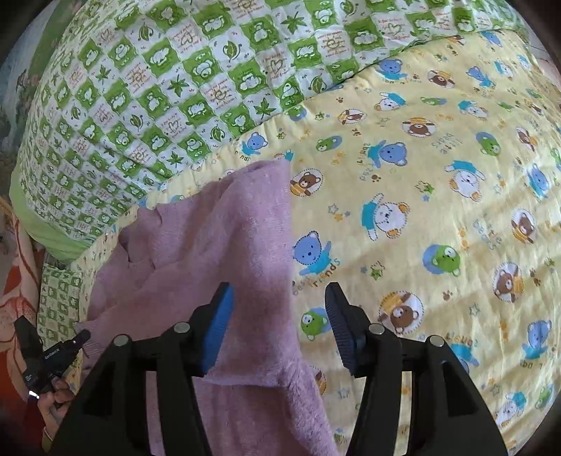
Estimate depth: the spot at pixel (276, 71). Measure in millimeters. 207 mm
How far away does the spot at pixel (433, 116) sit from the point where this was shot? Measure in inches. 5.7 in
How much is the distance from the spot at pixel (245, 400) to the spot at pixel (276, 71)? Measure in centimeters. 34.6 cm
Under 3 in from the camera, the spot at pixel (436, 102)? no
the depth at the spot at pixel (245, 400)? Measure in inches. 5.7 in
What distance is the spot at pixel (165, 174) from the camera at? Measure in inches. 12.6 in
